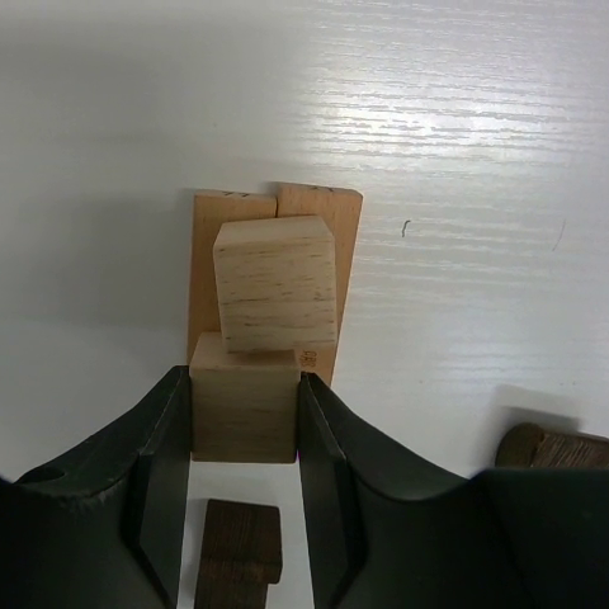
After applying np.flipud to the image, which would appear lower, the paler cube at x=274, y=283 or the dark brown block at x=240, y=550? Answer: the paler cube
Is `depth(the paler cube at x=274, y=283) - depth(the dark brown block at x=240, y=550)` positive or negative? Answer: negative
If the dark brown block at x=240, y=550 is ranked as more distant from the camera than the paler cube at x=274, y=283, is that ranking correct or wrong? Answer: correct
